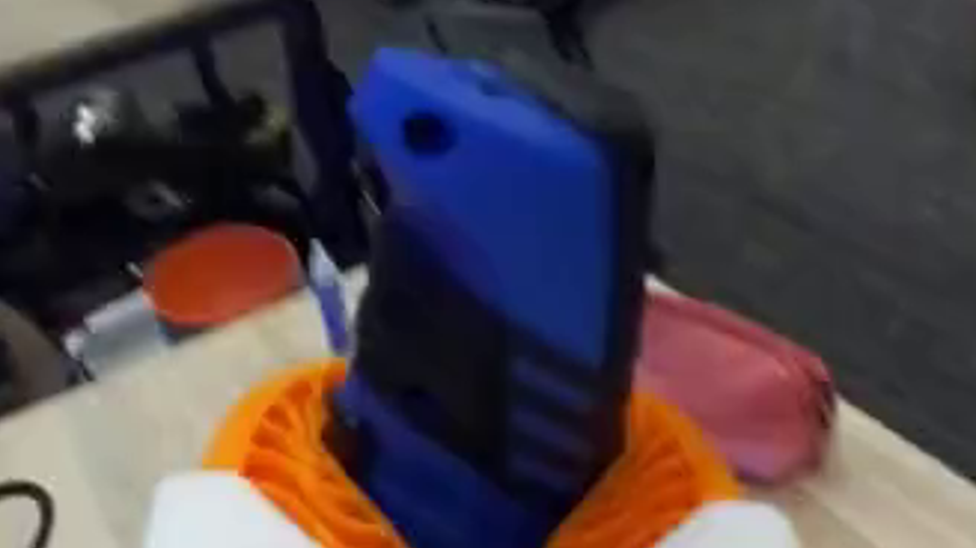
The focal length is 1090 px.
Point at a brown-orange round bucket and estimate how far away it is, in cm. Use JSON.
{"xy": [224, 272], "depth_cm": 109.9}
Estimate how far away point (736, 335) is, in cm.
74.6
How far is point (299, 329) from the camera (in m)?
0.958
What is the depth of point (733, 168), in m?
3.009
